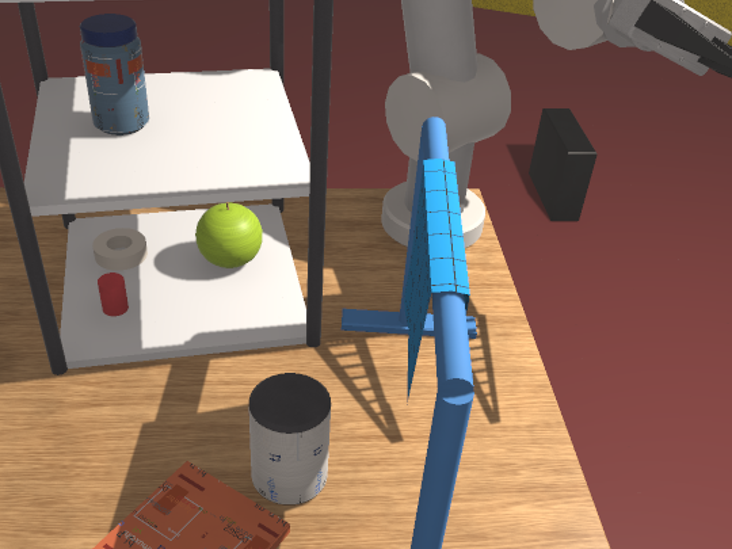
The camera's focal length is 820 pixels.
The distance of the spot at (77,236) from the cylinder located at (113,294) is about 18.1 centimeters.
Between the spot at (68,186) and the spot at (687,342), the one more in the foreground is the spot at (68,186).
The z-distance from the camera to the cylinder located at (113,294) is 93.2 centimeters.
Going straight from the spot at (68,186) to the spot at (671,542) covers 132.3 centimeters.
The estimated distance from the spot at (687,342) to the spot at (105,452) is 164.1 centimeters.
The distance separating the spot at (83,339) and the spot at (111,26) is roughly 34.0 centimeters.
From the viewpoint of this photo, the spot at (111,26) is 82.7 centimeters away.
